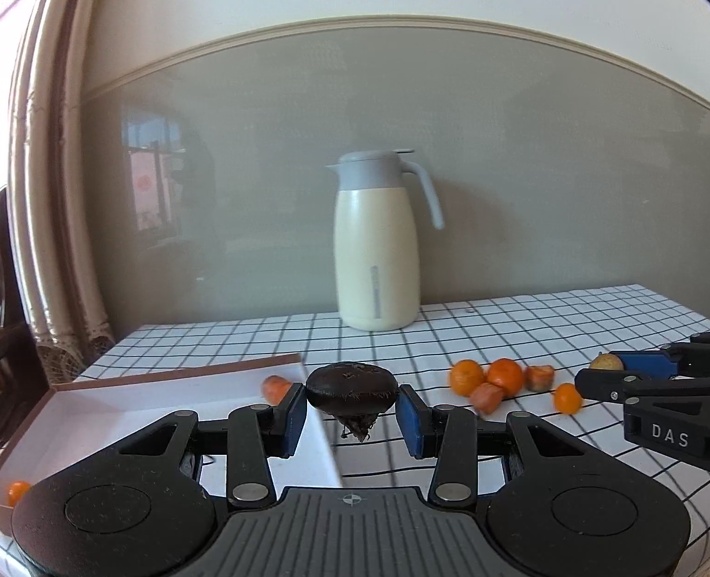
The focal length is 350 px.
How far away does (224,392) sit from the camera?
0.36m

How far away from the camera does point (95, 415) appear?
317mm

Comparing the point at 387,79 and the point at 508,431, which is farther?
the point at 387,79

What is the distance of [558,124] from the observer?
1.874 ft

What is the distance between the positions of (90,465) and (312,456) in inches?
9.74

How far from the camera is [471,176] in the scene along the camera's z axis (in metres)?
0.60

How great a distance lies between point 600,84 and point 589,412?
2.386 ft

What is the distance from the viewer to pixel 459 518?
0.05m

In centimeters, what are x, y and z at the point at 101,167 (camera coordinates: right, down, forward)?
(-55.3, -27.5, 57.4)

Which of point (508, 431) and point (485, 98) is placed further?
point (485, 98)

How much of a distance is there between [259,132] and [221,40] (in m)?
0.23

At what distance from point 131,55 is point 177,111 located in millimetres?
231

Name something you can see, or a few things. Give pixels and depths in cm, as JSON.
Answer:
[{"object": "box", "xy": [176, 374], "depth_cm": 34.5}]

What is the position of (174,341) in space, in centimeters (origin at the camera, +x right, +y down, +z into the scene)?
(-31.9, 8.9, 54.6)

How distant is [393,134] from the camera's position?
0.58 meters

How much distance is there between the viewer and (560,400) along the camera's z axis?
284 mm

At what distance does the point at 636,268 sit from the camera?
64.5cm

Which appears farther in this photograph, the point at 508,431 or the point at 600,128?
the point at 600,128
